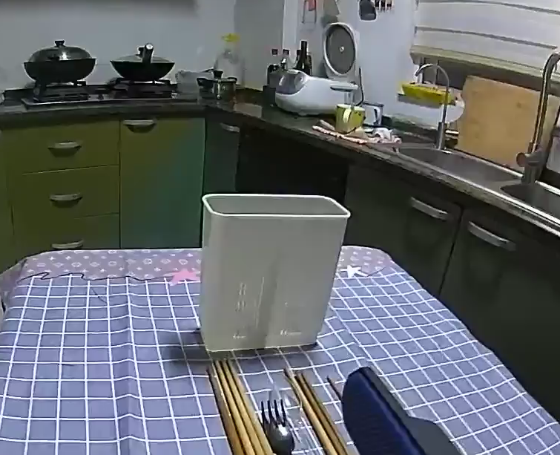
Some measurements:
### Can you tell me whether the spot at x=463, y=1 or the spot at x=501, y=307 is closer to the camera?
It looks like the spot at x=501, y=307 is nearer.

### Compute the depth of the spot at x=314, y=125 in camera coordinates. Use metres.
Roughly 1.61 m.

### How far is the spot at x=81, y=188 from me, looking through this camera? Use metres.
The depth is 1.77 m.

### Could you check if the spot at x=418, y=20 is closer to the camera than 2.3 m?
yes

### Tell me how far into the scene the spot at x=177, y=400 sits, measured from the camera. Use metres.
It's about 0.40 m away.

### Checking: how far is the spot at x=385, y=448 from my camera right now? Use metres.
It's about 0.09 m away.

### How distant is the spot at x=418, y=20 from the spot at x=463, y=1? Use metres.
0.24 m or so.

### how far away is the spot at x=385, y=448 from the spot at x=177, y=400
Use metres.
Just about 0.35 m.

